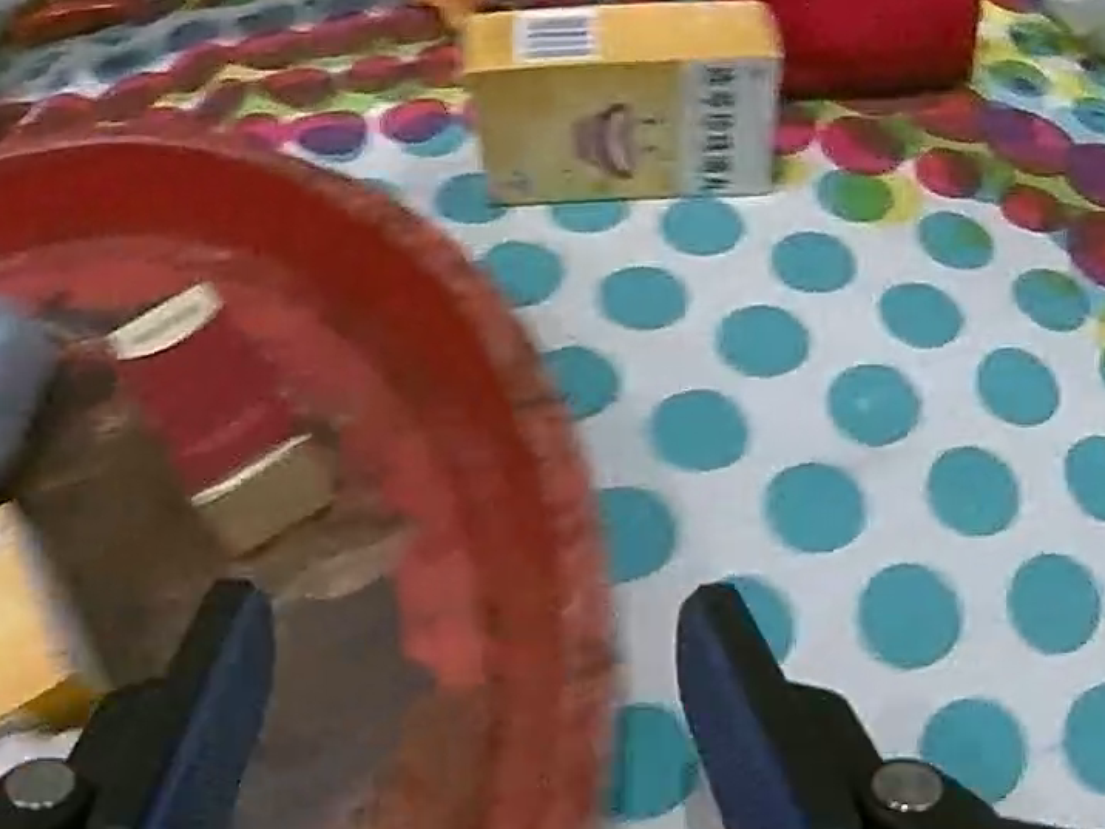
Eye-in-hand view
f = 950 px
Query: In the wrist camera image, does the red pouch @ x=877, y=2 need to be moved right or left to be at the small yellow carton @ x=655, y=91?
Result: left
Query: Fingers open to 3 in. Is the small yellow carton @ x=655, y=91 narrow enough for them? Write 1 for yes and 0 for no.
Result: 1
